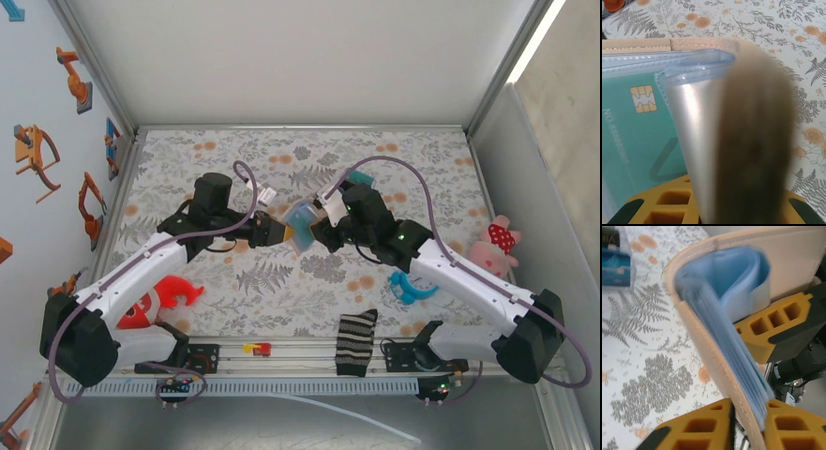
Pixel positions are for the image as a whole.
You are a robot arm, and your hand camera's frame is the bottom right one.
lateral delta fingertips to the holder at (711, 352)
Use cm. left: 1.3
